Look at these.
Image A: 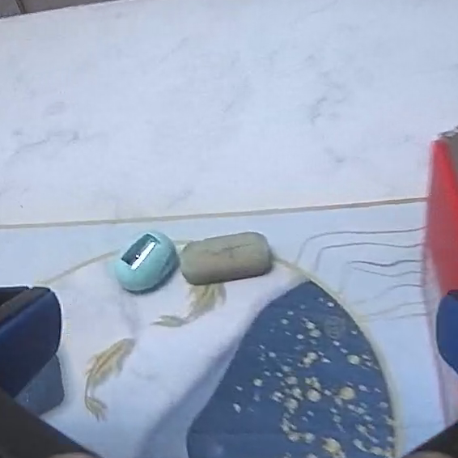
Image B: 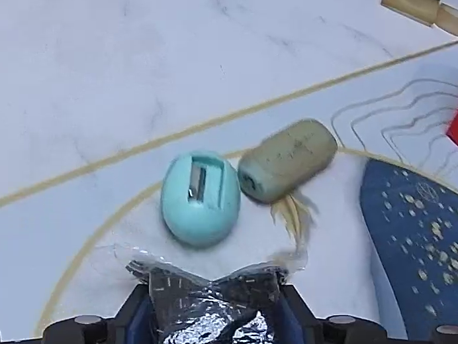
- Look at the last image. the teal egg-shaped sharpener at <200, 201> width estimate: 3 centimetres
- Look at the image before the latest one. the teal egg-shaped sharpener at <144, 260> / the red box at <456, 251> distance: 19 centimetres
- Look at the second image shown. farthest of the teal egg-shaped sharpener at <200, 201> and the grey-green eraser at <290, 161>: The grey-green eraser
